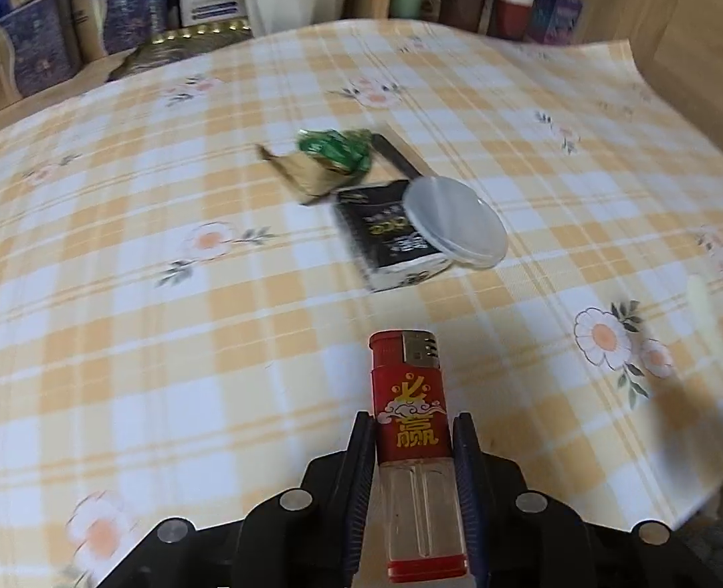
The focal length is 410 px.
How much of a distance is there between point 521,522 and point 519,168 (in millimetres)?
277

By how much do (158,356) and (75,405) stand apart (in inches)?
2.06

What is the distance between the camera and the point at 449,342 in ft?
0.632

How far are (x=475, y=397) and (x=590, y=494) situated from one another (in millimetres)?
71

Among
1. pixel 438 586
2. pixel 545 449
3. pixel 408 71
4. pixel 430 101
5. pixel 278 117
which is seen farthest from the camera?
pixel 408 71

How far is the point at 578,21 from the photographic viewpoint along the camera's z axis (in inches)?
22.41

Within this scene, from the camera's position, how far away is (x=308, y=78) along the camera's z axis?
14.28 inches

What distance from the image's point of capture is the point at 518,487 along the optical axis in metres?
0.079

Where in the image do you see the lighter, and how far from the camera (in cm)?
(417, 454), 11.2 cm

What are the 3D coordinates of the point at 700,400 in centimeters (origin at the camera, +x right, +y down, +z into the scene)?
(19.6, 6.0, 17.4)

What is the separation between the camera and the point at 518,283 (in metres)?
0.218

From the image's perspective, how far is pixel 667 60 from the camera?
50.7cm

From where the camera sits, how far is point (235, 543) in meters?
0.070

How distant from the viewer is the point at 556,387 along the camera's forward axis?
17.9 cm

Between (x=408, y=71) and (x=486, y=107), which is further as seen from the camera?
(x=408, y=71)

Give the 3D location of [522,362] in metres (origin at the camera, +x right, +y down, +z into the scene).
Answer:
(0.078, 0.033, 0.187)

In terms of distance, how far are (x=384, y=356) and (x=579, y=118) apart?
0.377 meters

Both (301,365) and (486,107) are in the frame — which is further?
(486,107)
